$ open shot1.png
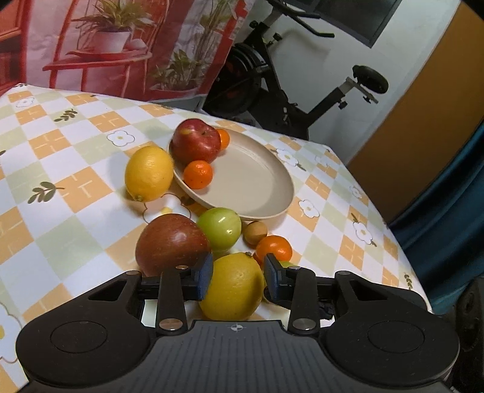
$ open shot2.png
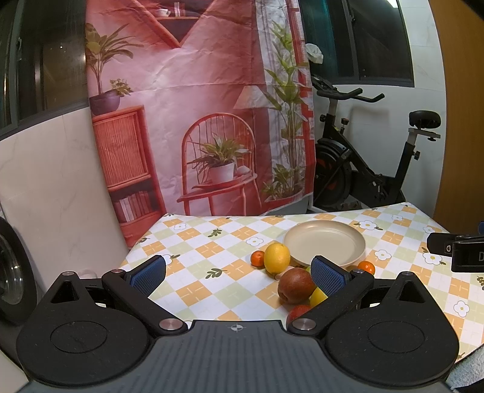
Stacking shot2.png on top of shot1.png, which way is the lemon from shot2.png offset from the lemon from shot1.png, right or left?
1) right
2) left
1
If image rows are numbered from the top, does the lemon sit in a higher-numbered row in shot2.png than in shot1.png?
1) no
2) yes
2
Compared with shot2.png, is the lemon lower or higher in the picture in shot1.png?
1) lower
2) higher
2
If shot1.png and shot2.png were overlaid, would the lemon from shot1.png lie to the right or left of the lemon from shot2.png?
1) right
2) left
2
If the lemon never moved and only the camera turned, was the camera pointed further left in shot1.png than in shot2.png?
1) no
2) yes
1
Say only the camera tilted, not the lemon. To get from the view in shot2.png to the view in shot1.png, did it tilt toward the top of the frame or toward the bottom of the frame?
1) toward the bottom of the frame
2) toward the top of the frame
1
